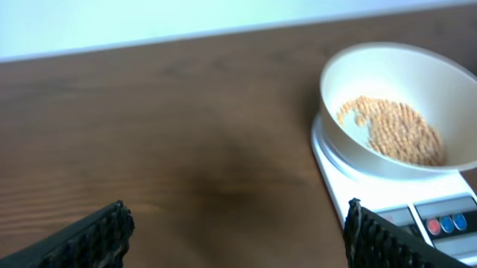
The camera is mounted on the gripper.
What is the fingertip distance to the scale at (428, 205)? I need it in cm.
27.4 cm.
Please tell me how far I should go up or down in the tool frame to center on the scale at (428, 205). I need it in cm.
Down 11.5 cm.
